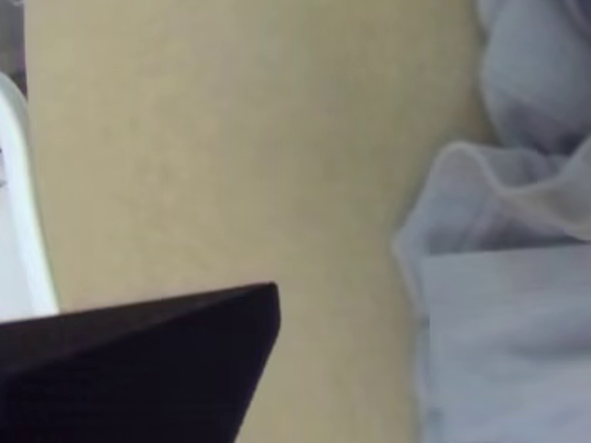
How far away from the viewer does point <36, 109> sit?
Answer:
9.6 in
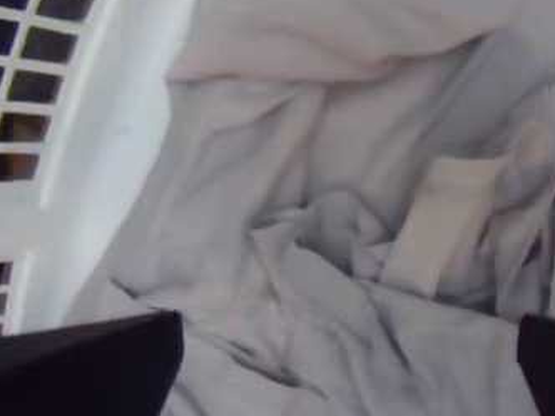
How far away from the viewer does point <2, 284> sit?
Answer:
11.3 in
